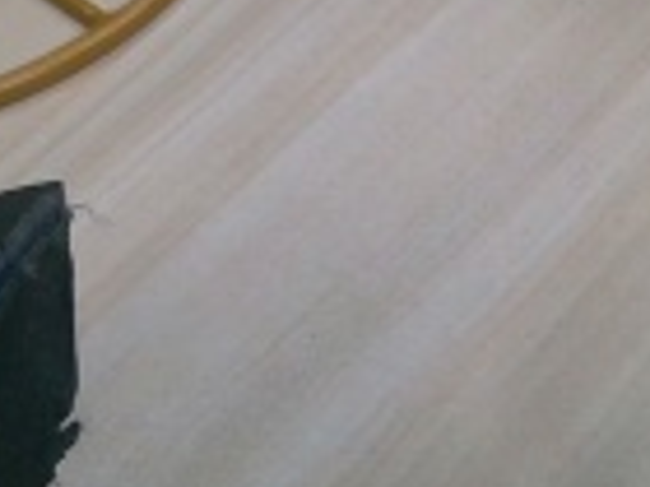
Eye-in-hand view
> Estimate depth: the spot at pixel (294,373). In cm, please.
15.7
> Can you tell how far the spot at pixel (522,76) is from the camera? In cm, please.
18.9
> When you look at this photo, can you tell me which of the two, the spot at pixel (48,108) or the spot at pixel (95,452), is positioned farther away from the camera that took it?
spot at pixel (48,108)
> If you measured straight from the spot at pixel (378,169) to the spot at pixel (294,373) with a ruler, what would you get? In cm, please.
4.1
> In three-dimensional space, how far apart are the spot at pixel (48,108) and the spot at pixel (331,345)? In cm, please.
7.2
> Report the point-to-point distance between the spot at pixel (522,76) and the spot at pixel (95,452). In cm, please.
10.2
